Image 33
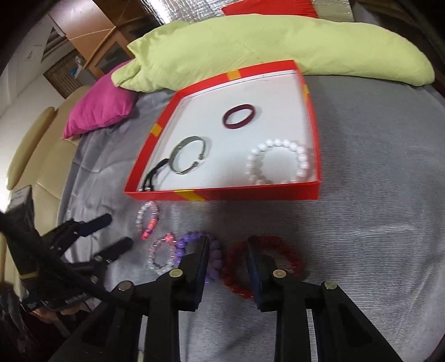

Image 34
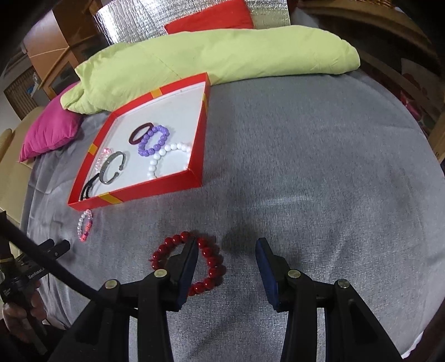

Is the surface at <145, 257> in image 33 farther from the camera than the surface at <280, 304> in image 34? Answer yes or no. yes
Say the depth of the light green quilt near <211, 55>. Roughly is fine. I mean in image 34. 27 cm
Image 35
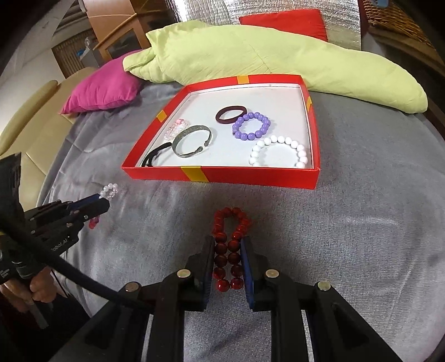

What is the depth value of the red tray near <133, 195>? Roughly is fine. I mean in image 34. 19 cm
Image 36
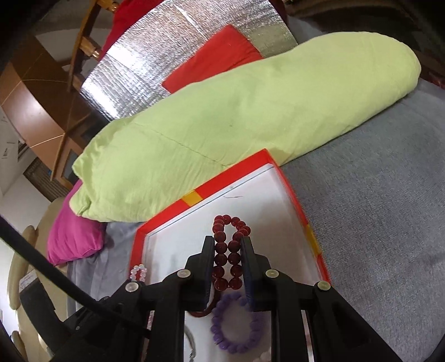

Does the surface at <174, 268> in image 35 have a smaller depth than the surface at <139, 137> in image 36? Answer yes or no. yes
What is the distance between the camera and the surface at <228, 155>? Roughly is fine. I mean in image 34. 19 cm
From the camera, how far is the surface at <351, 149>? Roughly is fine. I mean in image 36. 16 cm
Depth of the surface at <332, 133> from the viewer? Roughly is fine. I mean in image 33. 16 cm
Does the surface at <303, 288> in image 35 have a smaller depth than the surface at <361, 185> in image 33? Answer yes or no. yes
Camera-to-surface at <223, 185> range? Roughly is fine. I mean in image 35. 19 cm
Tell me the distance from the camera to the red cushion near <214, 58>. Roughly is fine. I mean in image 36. 51 cm
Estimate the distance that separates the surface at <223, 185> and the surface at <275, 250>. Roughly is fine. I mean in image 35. 9 cm
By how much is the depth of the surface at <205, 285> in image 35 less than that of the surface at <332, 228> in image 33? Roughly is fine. 5 cm
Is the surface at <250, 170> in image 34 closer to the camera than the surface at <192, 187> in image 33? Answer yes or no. yes
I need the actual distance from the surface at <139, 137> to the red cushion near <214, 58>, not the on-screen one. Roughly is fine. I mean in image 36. 53 cm
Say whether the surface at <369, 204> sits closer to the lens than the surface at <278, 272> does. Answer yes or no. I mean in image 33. no
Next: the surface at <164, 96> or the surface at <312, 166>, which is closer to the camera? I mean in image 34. the surface at <312, 166>
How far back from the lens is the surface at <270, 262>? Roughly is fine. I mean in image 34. 9 cm
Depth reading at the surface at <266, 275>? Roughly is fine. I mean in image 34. 9 cm
